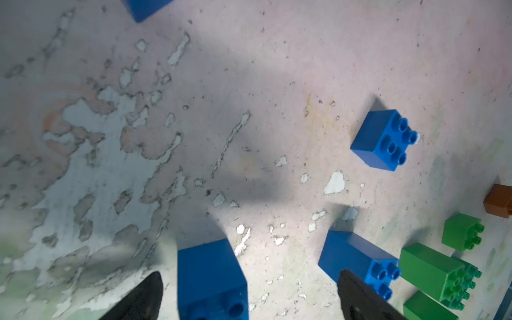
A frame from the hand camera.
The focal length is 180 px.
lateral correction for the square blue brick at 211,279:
left
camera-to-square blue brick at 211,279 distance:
88 mm
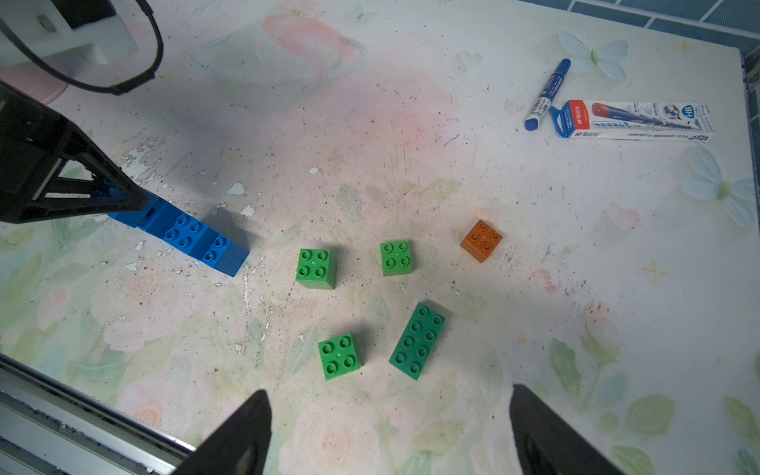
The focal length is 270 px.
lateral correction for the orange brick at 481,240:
right
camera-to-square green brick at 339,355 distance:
243 mm
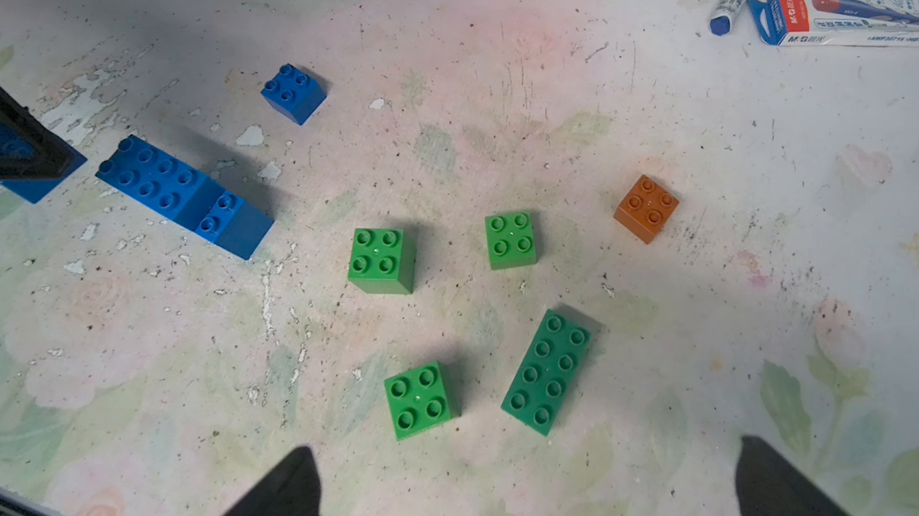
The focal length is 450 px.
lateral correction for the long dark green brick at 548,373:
right
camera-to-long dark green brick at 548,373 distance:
274 mm
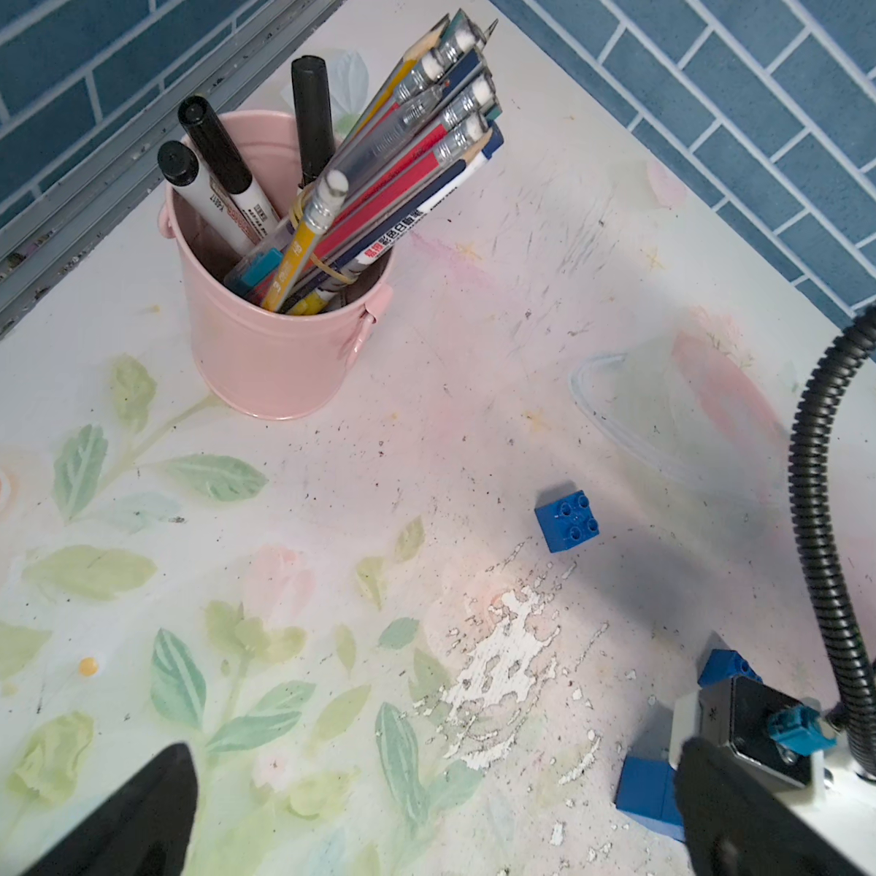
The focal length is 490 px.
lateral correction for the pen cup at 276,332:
left
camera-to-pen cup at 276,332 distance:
207 mm
